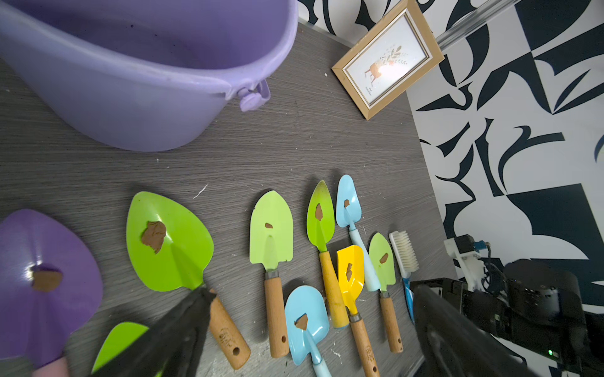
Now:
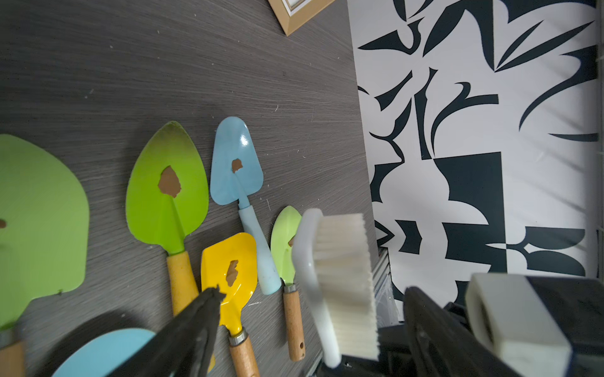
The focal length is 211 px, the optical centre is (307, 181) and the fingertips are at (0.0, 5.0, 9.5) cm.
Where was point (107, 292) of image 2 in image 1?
[298, 266]
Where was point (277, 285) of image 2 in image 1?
[377, 285]
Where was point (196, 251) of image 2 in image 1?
[330, 253]
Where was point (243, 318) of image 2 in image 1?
[357, 306]
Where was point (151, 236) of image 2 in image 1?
[313, 240]
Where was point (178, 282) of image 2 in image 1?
[327, 267]
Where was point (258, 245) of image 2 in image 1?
[364, 255]
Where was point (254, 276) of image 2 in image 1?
[362, 277]
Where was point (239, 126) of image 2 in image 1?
[348, 180]
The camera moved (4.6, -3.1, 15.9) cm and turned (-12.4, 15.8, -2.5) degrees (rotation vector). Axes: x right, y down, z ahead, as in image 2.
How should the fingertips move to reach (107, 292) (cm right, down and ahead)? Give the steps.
Match in image 1: (298, 266)
Lens distortion: small
Corrected for the turn = (298, 266) rotated by (12.4, -15.8, 2.5) degrees = (237, 217)
Parallax in x = 237 - 107 = 130 px
Pixels from centre = 237 - 307 = -70 px
Depth = (focal length * move right - pixels from centre * move ahead) / parallax = (211 * 4.6 - (-70) * 15.9) / 130 = (970.6 - (-1113)) / 130 = 2083.6 / 130 = 16.0 cm
Right of the camera: about -15.2 cm
Down from the camera: about 7.9 cm
From the fingertips = (right, down, depth) - fingertips = (-15.2, 7.9, 16.0) - (0.0, 5.0, 9.5) = (-15.2, 2.9, 6.5) cm
Between the fingers? no
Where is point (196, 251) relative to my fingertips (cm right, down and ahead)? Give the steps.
Match in image 1: (330, 253)
Lens distortion: small
Corrected for the turn = (330, 253) rotated by (12.4, -15.8, 2.5) degrees = (269, 205)
Parallax in x = 269 - 196 = 73 px
Pixels from centre = 269 - 307 = -38 px
Depth = (focal length * move right - pixels from centre * move ahead) / parallax = (211 * 4.6 - (-38) * 15.9) / 73 = (970.6 - (-604.2)) / 73 = 1574.8 / 73 = 21.6 cm
Right of the camera: about -11.4 cm
Down from the camera: about 6.7 cm
From the fingertips = (right, down, depth) - fingertips = (-11.4, 6.7, 21.6) - (0.0, 5.0, 9.5) = (-11.4, 1.7, 12.1) cm
Between the fingers? no
